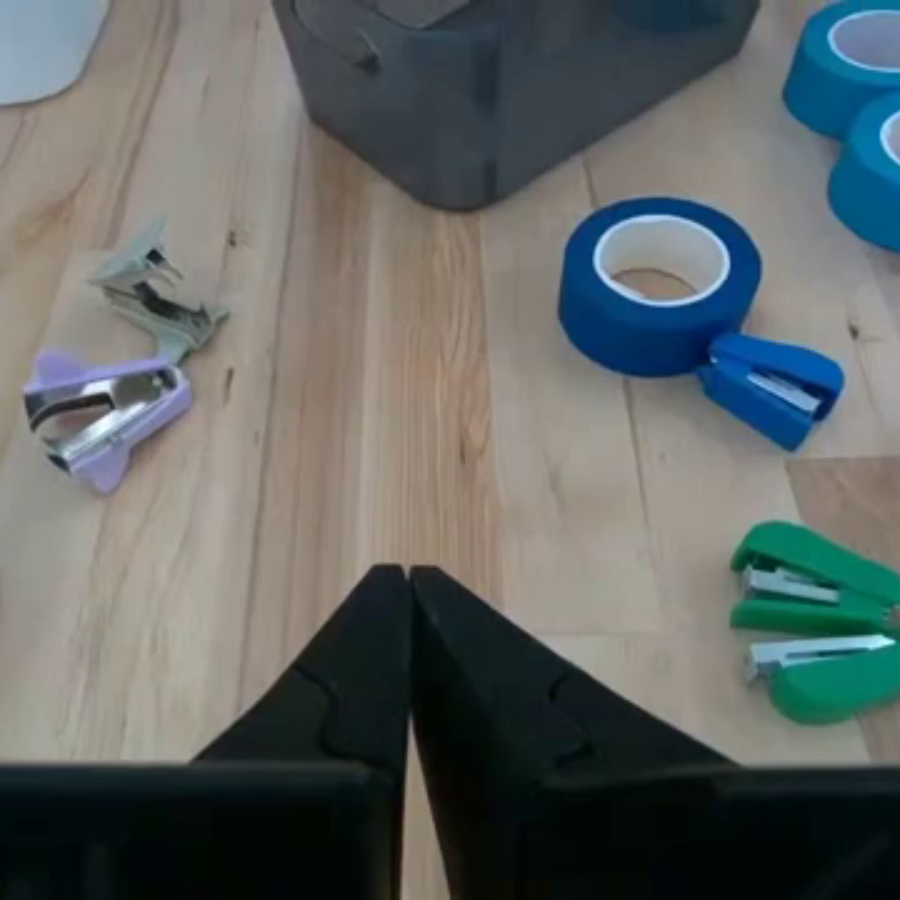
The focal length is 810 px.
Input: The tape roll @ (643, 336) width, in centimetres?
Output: 5.8 centimetres
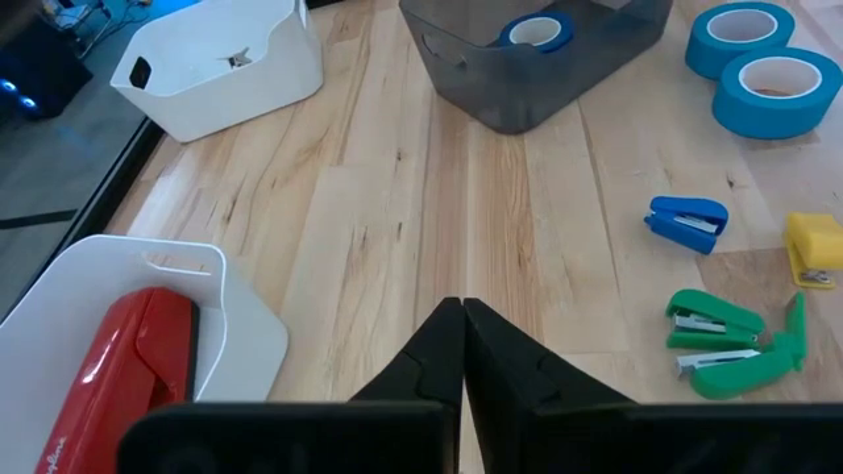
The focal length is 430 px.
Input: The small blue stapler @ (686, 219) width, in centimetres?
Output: 2.7 centimetres
